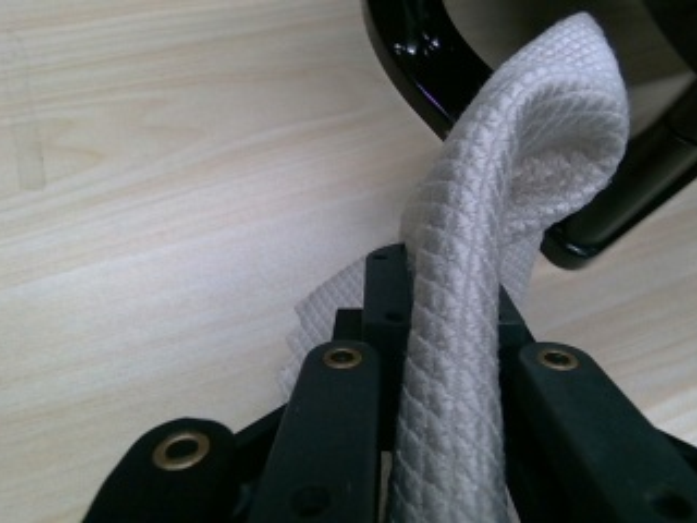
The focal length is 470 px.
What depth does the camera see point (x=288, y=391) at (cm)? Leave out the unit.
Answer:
16.4
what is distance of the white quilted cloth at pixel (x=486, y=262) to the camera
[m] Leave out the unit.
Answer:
0.078
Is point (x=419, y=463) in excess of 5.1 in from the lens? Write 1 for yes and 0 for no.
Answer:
0
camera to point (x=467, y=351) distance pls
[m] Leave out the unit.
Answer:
0.071
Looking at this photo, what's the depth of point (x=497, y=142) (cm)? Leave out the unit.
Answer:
8.5
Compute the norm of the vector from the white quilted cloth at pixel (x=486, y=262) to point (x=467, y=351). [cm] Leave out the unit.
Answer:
1.6
